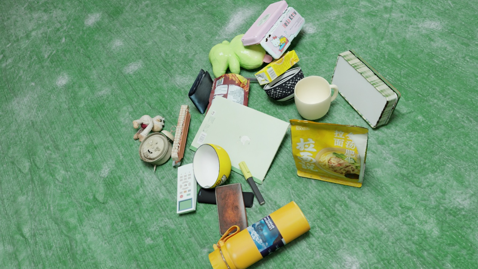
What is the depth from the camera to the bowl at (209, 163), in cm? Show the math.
Opposite edges: (212, 143), (212, 188)
Physical size across the line of sight ≈ 11.8 cm
Apparent size = 188 - 143 = 45 px
Focal length ≈ 340 px
Distance = focal length · physical size / apparent size = 340 · 11.8 / 45 = 89.2 cm
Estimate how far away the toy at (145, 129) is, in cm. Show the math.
Opposite edges: (133, 136), (164, 120)
Physical size across the line of sight ≈ 10.8 cm
Apparent size = √((164 - 133)² + (136 - 120)²) = 35 px
Distance = focal length · physical size / apparent size = 340 · 10.8 / 35 = 104.9 cm
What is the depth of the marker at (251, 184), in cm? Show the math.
Opposite edges: (241, 161), (262, 204)
Physical size across the line of sight ≈ 12.5 cm
Apparent size = √((262 - 241)² + (204 - 161)²) = 48 px
Distance = focal length · physical size / apparent size = 340 · 12.5 / 48 = 88.5 cm
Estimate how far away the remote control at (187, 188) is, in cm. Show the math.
Opposite edges: (187, 164), (186, 213)
Physical size across the line of sight ≈ 13.3 cm
Apparent size = √((187 - 186)² + (213 - 164)²) = 49 px
Distance = focal length · physical size / apparent size = 340 · 13.3 / 49 = 92.3 cm
